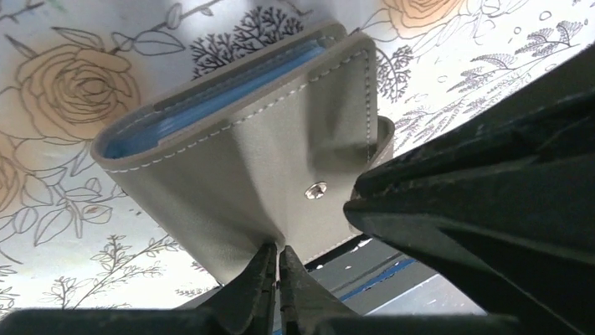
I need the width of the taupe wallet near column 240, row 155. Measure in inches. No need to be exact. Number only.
3
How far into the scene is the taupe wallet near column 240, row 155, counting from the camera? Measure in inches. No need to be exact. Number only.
4
